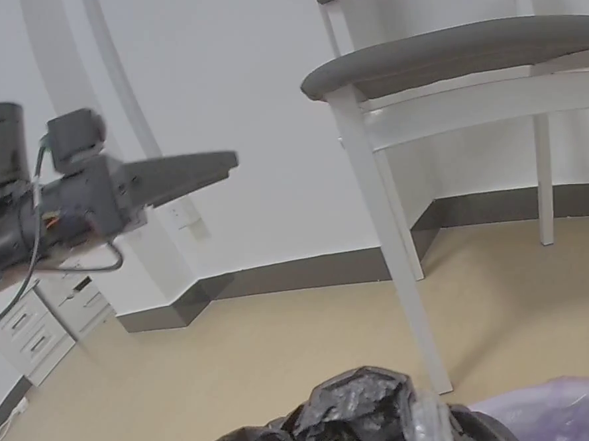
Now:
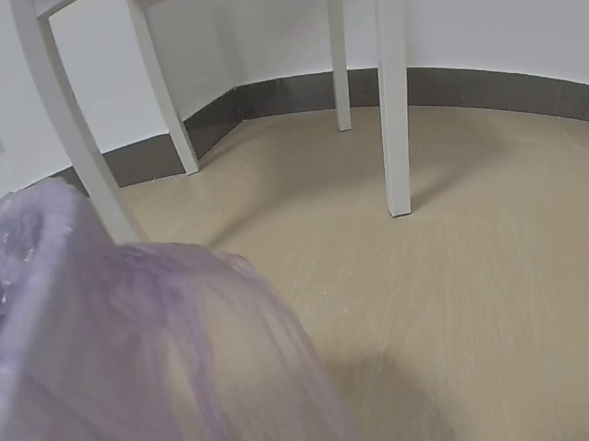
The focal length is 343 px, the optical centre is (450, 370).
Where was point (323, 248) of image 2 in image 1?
[585, 366]
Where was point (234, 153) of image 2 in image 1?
[451, 264]
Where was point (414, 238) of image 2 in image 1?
out of view
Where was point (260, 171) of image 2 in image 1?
[490, 284]
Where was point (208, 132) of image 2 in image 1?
[421, 241]
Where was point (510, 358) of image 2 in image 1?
out of view
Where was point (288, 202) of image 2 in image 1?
[533, 319]
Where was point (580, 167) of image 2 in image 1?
out of view
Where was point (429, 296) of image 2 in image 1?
out of view
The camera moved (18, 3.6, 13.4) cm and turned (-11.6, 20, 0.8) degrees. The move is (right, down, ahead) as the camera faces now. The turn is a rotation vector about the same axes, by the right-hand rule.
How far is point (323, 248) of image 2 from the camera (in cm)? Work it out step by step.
Same point in image 1: (585, 366)
Lens distortion: too large to triangulate
Estimated depth ≈ 39.7 cm
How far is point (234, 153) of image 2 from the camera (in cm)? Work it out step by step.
Same point in image 1: (451, 264)
Lens distortion: too large to triangulate
Estimated depth ≈ 56.5 cm
